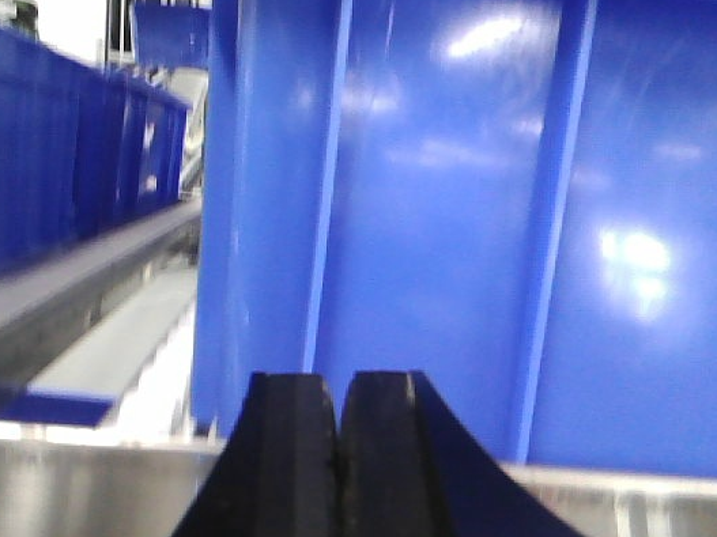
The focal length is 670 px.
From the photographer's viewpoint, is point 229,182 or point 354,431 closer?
point 354,431

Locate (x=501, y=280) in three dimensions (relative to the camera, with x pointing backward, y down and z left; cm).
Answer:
(-20.9, 0.4, -4.4)

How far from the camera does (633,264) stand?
8.25 inches

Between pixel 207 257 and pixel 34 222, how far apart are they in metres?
0.33

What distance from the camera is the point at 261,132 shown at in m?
0.19

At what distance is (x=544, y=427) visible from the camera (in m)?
0.22

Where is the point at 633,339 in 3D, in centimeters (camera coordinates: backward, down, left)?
(-21.5, 2.2, -8.5)

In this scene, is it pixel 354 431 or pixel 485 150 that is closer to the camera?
pixel 354 431

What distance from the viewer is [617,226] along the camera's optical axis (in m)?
0.20

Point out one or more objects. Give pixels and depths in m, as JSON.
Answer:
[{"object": "blue bin", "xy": [440, 174], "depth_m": 0.199}, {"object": "brushed steel rail", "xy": [18, 488], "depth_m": 0.202}]

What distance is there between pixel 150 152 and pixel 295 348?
644mm

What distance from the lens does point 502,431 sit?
22.0 centimetres

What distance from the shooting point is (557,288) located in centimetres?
20.8

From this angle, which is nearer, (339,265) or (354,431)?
(354,431)

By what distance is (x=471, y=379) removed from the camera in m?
0.22

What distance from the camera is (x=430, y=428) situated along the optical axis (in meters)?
0.09

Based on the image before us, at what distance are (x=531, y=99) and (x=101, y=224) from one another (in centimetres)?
53.2

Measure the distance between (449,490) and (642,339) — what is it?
15.6 centimetres
